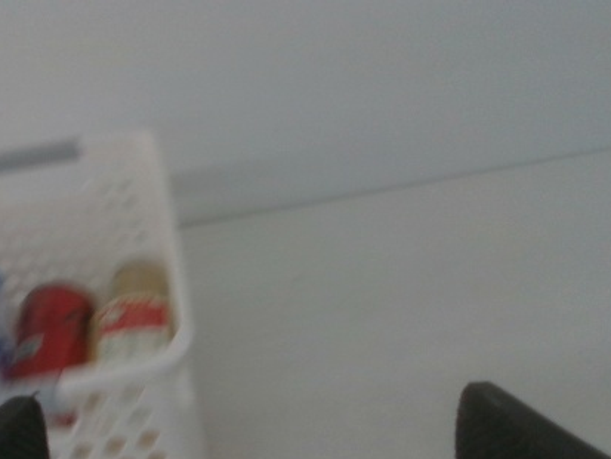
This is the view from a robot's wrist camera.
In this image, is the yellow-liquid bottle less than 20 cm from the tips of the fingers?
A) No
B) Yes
A

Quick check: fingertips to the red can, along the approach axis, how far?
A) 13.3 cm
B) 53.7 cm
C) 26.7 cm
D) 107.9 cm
C

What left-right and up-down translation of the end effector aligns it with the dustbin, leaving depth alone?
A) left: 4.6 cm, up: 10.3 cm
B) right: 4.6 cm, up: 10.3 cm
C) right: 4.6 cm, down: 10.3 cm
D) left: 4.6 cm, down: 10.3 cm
D

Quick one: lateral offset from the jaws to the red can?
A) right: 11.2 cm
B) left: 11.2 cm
B

